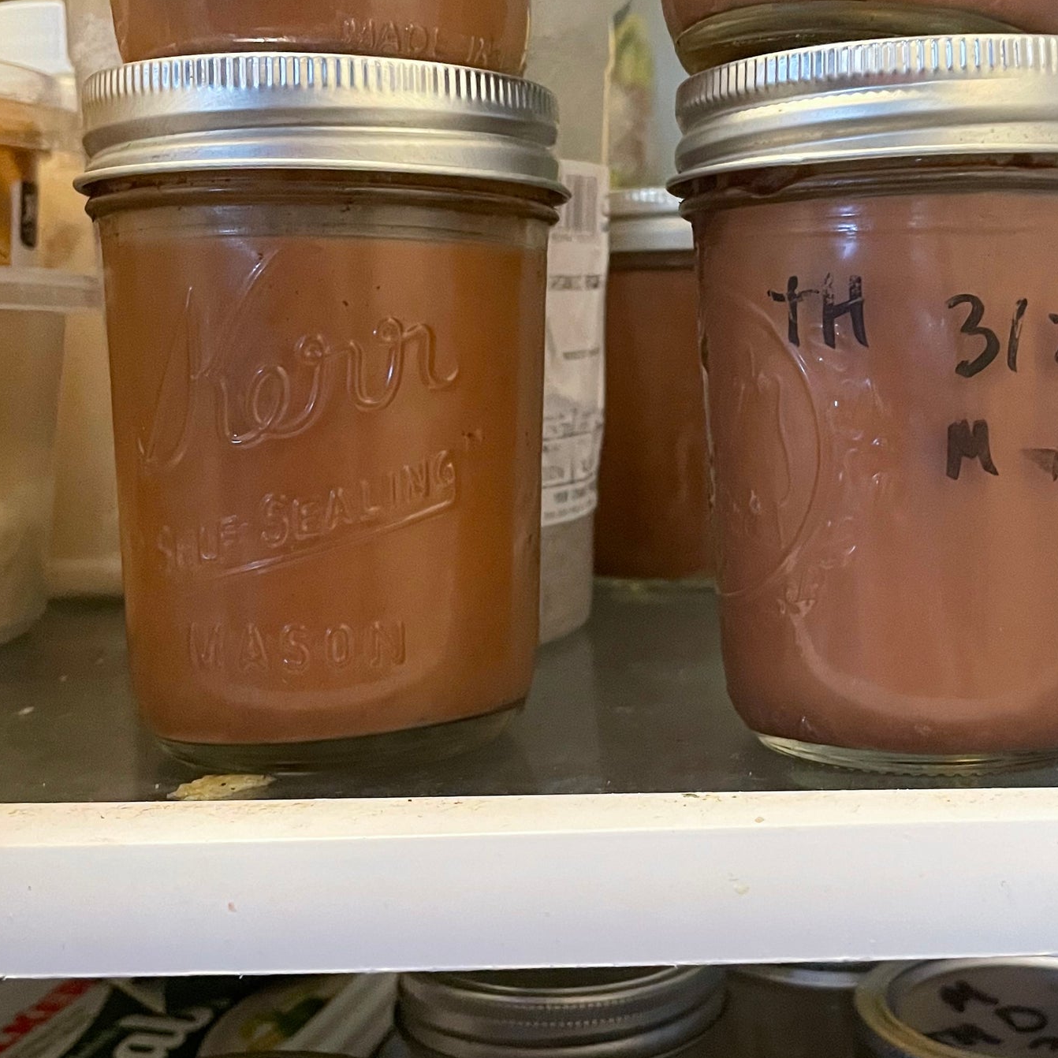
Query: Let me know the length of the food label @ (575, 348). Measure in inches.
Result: about 3.2 inches
